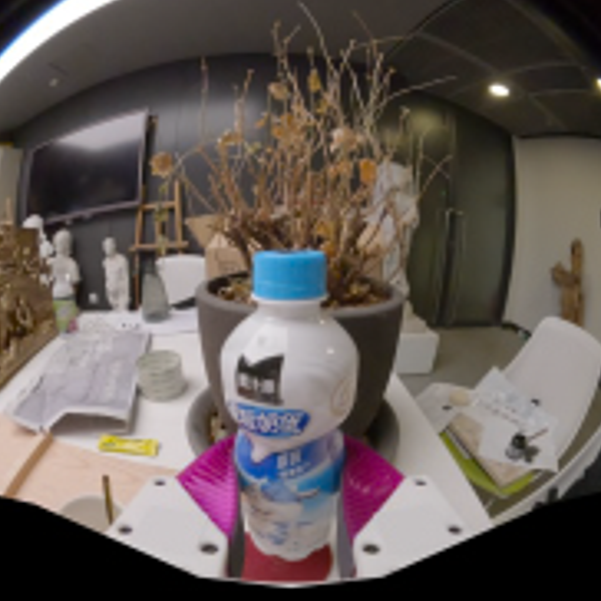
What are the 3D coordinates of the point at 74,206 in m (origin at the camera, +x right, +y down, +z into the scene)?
(-2.035, -0.921, 1.895)

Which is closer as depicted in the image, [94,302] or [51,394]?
[51,394]

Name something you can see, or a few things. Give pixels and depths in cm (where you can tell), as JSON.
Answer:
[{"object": "light blue cap", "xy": [288, 275], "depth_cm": 9.1}, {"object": "yellow pencil-like stick", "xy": [127, 450], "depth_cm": 28.0}, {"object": "plastic bottle", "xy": [288, 404], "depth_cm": 8.6}, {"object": "dark round pot", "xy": [368, 315], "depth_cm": 22.9}, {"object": "white chair", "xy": [549, 381]}, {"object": "table", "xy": [21, 454]}]

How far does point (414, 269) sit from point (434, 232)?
0.436m

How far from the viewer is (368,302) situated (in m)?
0.318

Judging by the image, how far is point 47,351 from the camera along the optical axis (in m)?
0.510

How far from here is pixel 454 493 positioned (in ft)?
0.793

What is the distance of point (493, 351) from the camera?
7.756 feet

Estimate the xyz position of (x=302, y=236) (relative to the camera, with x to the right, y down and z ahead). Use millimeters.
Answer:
(2, -62, 273)

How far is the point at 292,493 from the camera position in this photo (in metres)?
0.097

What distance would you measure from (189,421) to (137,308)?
2.370 m

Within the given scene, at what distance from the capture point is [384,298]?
312 mm

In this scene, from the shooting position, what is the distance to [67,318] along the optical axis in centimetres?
58.3

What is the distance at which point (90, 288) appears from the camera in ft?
7.147

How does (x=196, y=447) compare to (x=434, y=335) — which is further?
(x=434, y=335)

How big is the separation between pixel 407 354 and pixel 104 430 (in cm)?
189.1

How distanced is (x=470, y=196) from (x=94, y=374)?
333.9 cm
